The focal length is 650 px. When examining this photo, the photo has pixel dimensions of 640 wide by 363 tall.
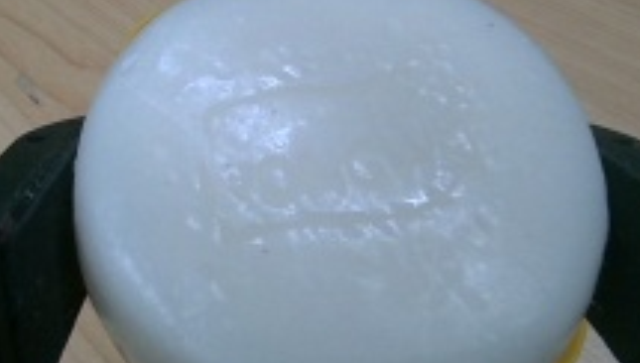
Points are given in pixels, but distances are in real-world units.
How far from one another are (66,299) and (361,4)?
0.175 ft

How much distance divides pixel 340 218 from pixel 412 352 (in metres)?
0.016

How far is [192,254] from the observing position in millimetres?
71

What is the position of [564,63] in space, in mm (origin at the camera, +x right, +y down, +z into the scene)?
(84, -41, 230)

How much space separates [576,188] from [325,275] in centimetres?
3.2

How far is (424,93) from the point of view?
3.11 inches

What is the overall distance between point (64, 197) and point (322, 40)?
3.8 centimetres

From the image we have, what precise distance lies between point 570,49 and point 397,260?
188 millimetres

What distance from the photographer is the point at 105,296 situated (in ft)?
0.242

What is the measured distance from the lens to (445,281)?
72mm

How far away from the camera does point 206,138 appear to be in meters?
0.076

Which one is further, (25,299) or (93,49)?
(93,49)

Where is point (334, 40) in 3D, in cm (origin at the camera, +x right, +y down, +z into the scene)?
(0.2, -1.8, 8.1)

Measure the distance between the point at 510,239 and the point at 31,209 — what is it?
54mm

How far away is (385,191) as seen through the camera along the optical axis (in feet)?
0.243

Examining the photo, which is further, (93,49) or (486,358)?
(93,49)

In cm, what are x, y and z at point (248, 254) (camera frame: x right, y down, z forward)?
(-0.8, 0.8, 7.1)

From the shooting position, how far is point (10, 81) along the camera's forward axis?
22.8 cm

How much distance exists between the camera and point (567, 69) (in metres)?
0.229

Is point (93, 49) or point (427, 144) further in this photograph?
point (93, 49)

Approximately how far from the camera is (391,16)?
0.274ft
